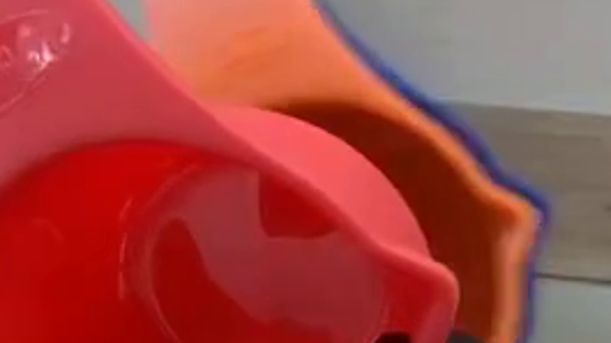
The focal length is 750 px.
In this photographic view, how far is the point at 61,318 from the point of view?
125mm

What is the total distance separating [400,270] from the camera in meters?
0.098

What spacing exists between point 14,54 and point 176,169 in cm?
3.6

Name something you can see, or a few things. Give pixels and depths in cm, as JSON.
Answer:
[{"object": "red cup", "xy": [183, 318], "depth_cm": 13.5}, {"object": "orange cup", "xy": [464, 222], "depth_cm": 14.9}]

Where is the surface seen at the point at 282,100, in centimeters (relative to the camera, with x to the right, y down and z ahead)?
(-0.4, -1.4, 15.3)

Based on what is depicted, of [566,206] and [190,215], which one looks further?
[566,206]

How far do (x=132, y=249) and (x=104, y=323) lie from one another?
0.045 ft

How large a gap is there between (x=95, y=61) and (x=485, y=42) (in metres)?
0.124

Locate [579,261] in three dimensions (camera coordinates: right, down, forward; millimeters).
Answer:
(72, 23, 190)

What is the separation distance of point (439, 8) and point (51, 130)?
12.6cm

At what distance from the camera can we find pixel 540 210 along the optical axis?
0.631ft

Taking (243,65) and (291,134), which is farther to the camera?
(243,65)

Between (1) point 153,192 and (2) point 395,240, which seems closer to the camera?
(2) point 395,240

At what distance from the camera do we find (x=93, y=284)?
129mm

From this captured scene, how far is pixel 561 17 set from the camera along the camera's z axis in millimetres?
189

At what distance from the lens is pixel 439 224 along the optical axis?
0.149 meters

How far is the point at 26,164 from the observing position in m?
0.101

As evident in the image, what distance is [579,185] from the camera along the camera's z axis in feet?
0.620
